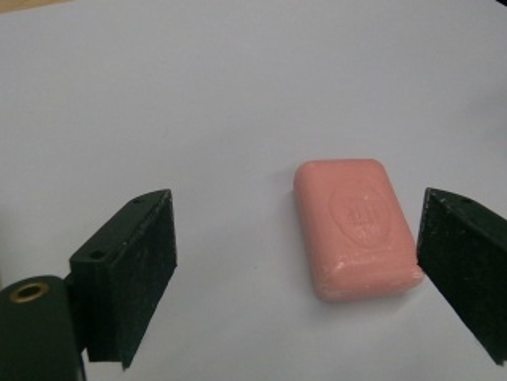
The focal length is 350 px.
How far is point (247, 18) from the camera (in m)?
0.328
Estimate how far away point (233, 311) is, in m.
0.174
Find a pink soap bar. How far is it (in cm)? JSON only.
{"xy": [360, 243], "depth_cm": 17.2}
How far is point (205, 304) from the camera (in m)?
0.175
